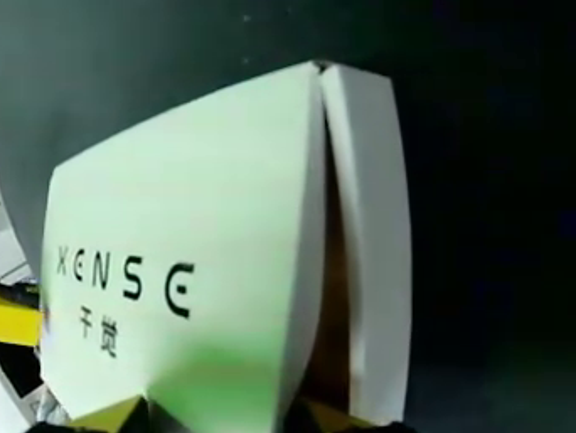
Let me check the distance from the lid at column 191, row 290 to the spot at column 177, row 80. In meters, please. 0.112 m.
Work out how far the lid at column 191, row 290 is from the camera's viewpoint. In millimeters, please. 96 mm.
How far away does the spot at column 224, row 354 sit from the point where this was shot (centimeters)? 8.7 cm.
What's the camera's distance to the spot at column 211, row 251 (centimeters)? 9.4 cm.
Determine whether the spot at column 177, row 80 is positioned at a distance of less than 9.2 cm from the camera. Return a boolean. False
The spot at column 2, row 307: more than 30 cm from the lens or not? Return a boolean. False
